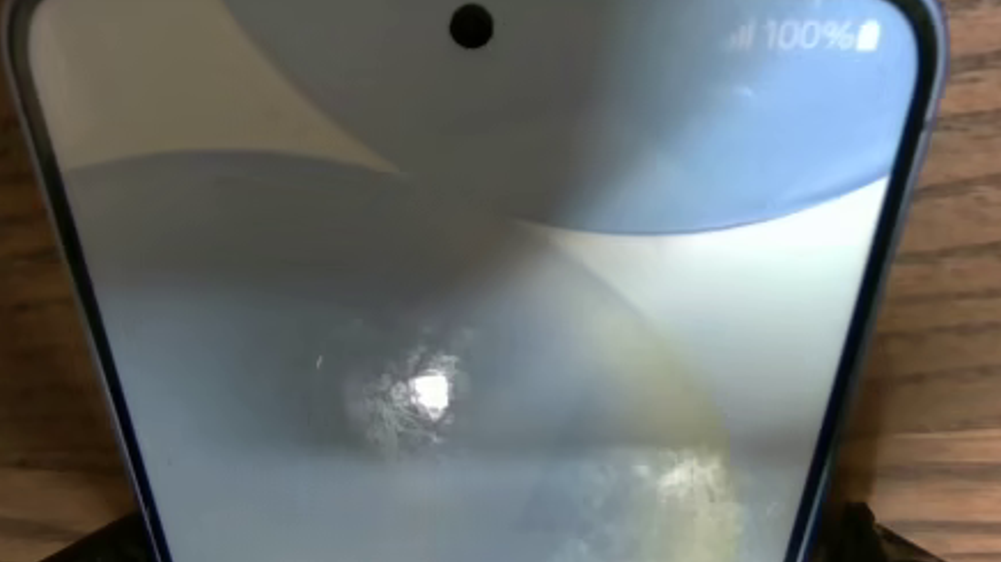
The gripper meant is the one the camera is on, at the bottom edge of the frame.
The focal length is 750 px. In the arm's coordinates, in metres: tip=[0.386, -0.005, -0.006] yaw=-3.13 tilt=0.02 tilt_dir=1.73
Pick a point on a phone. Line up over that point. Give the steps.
Phone: at (476, 196)
Where the gripper would land: (504, 556)
Gap right in the image ~ -0.002 m
Gap up in the image ~ 0.050 m
Image right, in the arm's axes = (cos(yaw), sin(yaw)) = (cos(-3.13), sin(-3.13)) = (-1.000, -0.012)
Image up, in the arm's axes = (-sin(yaw), cos(yaw)) = (0.012, -1.000)
Move = gap right * image right + gap up * image up = -0.002 * (-1.000, -0.012) + 0.050 * (0.012, -1.000) = (0.003, -0.050) m
Target = tip + move = (0.386, -0.005) + (0.003, -0.050) = (0.389, -0.055) m
Distance to move = sqrt(0.003**2 + (-0.050)**2) = 0.050 m
Lined up already (within 0.02 m)? 0.050 >= 0.02, so no
